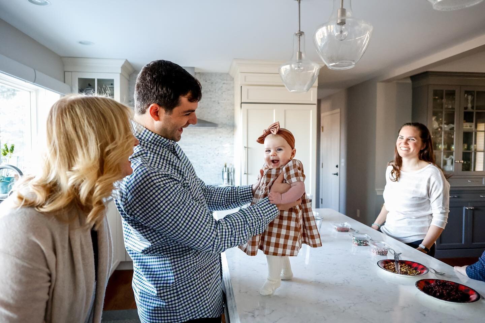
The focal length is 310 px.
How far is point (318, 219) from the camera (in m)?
1.866
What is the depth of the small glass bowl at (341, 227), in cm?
202.5
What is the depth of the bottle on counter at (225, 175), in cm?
410.5
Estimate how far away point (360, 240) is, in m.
1.705
